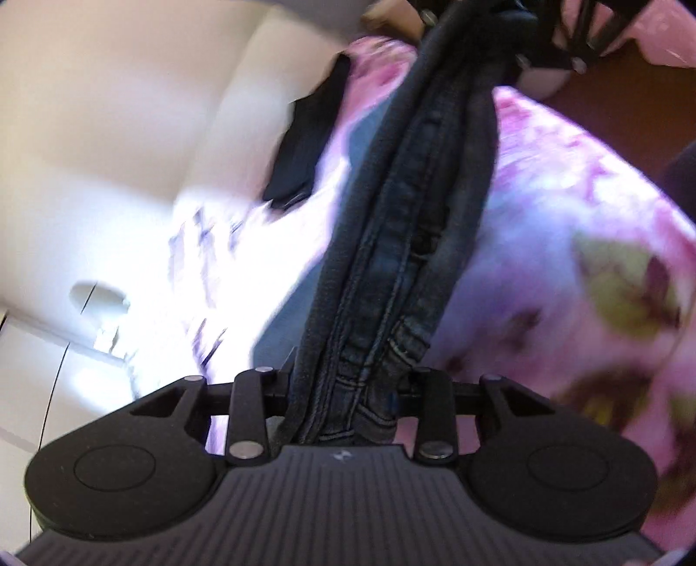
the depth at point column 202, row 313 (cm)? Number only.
81.1
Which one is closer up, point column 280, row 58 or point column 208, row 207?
point column 280, row 58
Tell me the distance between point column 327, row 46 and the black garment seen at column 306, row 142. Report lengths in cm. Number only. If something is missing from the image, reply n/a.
49.1
